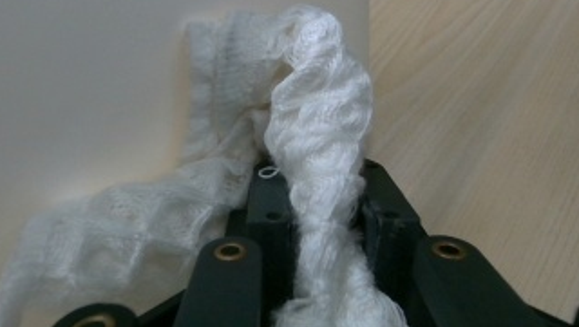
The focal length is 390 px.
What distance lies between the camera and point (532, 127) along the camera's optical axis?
7.04 inches

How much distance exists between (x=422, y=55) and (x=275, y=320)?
0.631 ft

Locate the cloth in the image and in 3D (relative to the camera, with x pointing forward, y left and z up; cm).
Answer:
[317, 114], at (9.1, -0.6, 1.1)

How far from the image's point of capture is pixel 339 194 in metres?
0.086

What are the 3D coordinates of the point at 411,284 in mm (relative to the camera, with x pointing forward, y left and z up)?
(78, -24, -24)

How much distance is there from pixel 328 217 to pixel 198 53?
53mm

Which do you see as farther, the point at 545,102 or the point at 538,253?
the point at 545,102

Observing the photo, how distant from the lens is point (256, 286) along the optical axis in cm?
6.2

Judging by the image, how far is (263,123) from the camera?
10.1 centimetres

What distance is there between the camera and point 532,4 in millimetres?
233

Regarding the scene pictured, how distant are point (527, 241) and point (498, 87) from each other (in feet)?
0.279

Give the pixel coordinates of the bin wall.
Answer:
(37, 53)

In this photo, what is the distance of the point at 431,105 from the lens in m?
0.198

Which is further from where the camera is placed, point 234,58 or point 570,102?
point 570,102

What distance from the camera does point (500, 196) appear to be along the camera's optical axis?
161mm

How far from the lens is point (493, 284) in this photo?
63 mm

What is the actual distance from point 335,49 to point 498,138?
12.2 centimetres

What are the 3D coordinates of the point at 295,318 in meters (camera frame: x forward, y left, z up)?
(0.071, -0.001, -0.028)
